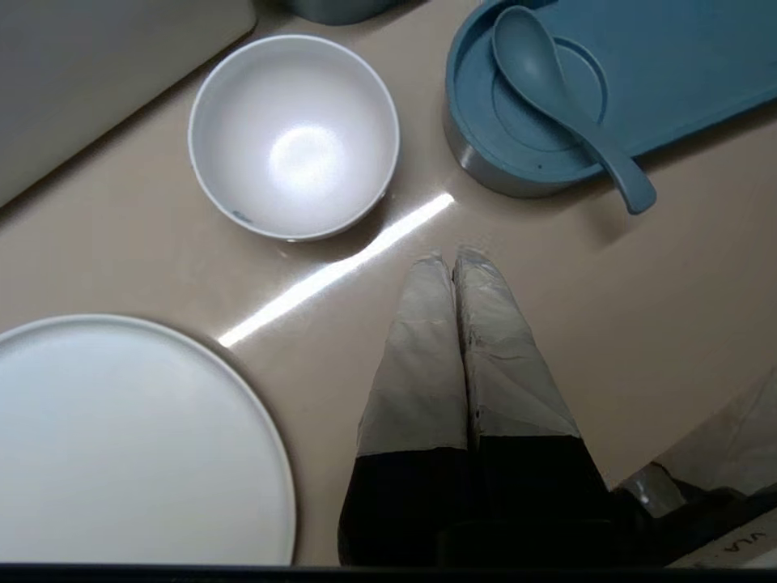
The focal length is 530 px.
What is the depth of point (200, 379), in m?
0.333
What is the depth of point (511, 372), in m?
0.098
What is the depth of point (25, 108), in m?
0.275
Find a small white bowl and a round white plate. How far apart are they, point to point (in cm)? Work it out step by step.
Small white bowl: pixel (293, 130), depth ≈ 33.7 cm
Round white plate: pixel (88, 450), depth ≈ 33.0 cm
Difference across the image ≈ 24.1 cm
Depth difference = 33.7 - 33.0 = 0.7 cm
Straight-line distance = sqrt(difference across the image^2 + depth difference^2) = sqrt(24.1^2 + 0.7^2) = 24.1 cm
